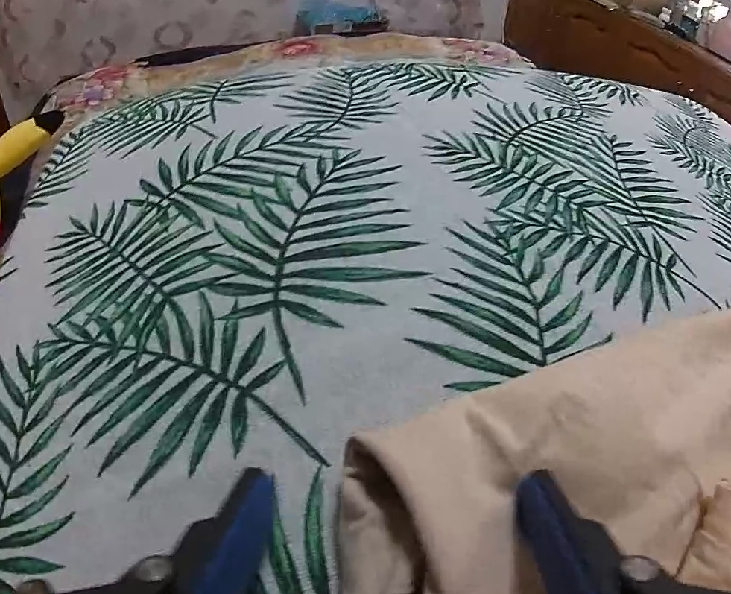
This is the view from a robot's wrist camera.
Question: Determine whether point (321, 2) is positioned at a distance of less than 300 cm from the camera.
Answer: Yes.

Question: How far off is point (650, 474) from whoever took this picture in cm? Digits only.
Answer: 10.6

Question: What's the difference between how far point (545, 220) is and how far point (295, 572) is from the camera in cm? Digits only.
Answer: 10.7

